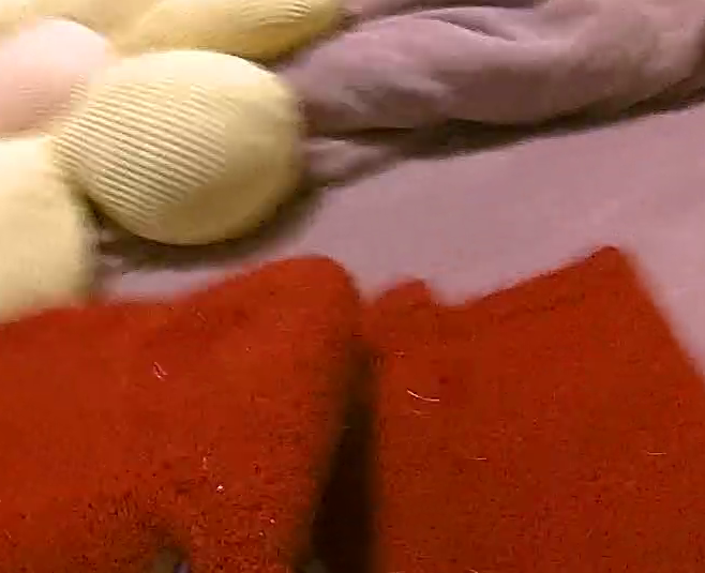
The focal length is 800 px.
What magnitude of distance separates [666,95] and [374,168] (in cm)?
22.7

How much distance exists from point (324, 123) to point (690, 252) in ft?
0.976

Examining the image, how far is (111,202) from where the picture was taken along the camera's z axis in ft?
1.795

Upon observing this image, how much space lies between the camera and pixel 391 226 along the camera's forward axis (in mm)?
507

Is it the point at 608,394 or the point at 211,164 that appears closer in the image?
the point at 608,394

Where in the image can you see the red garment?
(323, 442)

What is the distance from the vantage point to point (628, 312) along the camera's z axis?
0.857 ft

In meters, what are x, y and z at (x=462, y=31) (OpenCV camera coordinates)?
(0.084, -0.188, 0.567)

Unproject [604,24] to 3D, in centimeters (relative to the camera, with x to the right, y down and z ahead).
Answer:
(18.2, -18.8, 52.8)

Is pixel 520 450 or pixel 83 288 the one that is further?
pixel 83 288

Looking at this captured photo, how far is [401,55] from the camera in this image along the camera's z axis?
56.7cm

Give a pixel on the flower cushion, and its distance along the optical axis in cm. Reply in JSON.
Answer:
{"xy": [33, 117], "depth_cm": 61.1}

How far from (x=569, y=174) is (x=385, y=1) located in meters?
0.232

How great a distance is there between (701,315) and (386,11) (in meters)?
0.393

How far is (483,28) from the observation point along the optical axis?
0.569m

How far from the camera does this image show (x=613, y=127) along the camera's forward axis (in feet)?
1.764

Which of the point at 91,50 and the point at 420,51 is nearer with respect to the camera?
the point at 420,51

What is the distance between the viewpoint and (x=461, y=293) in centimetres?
41.4

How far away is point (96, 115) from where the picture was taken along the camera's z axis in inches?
21.83
